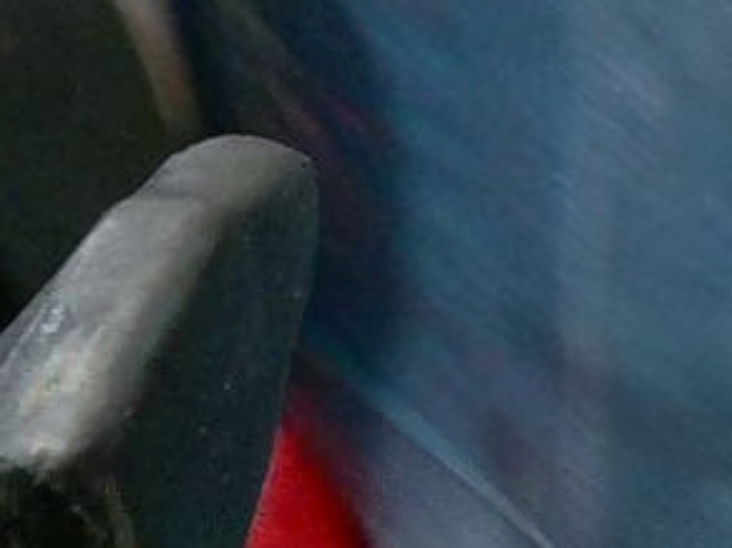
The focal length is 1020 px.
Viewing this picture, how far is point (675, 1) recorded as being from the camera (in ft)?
0.538

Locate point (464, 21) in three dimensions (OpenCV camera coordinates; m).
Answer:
(0.020, -0.052, 0.206)

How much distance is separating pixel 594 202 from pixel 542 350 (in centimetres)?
5.5

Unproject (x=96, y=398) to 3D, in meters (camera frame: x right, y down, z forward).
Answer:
(-0.015, 0.007, 0.062)

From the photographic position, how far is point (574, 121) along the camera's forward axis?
0.658ft

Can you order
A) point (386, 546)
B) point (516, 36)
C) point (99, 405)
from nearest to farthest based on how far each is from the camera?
point (99, 405) < point (516, 36) < point (386, 546)

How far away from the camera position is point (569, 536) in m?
0.297

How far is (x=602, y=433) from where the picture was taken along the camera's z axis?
256 millimetres

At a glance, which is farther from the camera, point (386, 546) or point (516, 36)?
point (386, 546)

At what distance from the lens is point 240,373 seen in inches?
3.05

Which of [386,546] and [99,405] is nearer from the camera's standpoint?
[99,405]

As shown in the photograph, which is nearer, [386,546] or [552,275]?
[552,275]

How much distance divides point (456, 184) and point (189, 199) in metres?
0.168

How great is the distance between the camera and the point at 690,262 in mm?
202

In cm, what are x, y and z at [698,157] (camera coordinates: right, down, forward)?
(6.2, -2.2, 18.4)

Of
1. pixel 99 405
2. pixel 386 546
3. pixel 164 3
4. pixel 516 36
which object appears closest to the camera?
pixel 99 405

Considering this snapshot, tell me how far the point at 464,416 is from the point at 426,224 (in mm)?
68

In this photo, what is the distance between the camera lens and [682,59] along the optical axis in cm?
17.1

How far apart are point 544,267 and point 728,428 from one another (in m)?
0.055

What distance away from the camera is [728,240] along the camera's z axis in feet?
0.628

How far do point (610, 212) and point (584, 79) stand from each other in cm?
3.2

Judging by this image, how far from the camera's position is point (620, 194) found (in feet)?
0.669
